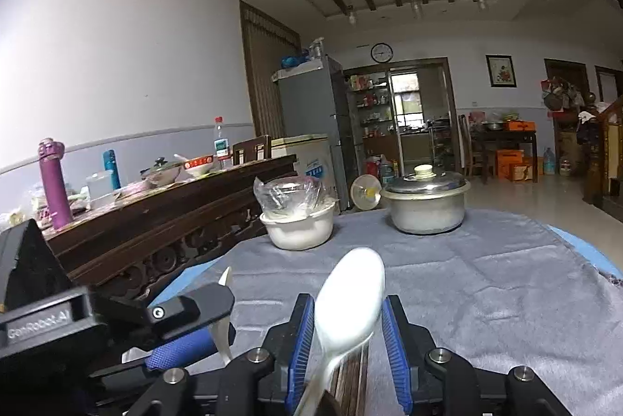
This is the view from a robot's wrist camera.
Operator: The lidded metal pot — how wide is it in reality? [cm] Number only.
Robot: 19.7
Operator: What is the distance between the round table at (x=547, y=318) and the plastic bag at (x=297, y=216), measured point to point? [cm] Number only.
Robot: 50.0
Operator: Give an estimate of the distance between the lidded metal pot at (x=424, y=202) and the dark wooden sideboard at (x=156, y=225). [cm] Number only.
Robot: 58.1
